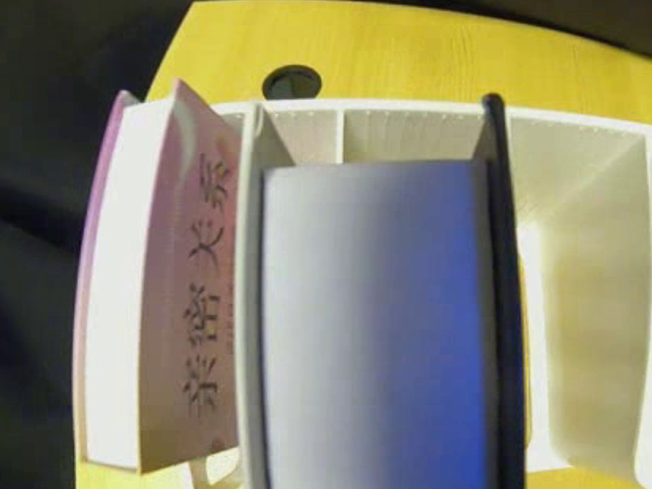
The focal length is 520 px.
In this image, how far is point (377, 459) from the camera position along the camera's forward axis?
6.5cm

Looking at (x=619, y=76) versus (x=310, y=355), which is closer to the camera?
(x=310, y=355)

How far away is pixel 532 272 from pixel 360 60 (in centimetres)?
25.8

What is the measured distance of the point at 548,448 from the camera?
339 millimetres

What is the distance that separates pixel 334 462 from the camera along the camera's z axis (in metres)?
0.066

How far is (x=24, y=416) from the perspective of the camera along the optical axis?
0.657m

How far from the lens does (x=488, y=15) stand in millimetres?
446

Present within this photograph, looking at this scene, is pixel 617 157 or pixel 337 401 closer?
pixel 337 401

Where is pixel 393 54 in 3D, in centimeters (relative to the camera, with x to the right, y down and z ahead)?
(5.4, -19.7, 42.9)

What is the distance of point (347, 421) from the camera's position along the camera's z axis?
67mm

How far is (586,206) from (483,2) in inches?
10.52

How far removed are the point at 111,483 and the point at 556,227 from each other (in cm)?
40.2

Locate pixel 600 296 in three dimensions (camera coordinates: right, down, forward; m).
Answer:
(0.175, 0.033, 0.289)

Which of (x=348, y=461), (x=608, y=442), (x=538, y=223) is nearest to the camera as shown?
(x=348, y=461)

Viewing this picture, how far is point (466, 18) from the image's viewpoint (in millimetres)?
439

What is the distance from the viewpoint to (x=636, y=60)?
1.422 ft

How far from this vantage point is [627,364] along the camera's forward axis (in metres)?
0.246

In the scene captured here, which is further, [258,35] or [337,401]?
[258,35]

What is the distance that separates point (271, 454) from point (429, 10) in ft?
1.600

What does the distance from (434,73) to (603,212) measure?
0.218 m

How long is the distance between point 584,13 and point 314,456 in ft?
1.670

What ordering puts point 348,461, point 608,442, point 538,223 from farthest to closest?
point 538,223 → point 608,442 → point 348,461

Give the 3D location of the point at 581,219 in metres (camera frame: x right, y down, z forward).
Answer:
(0.174, -0.025, 0.319)
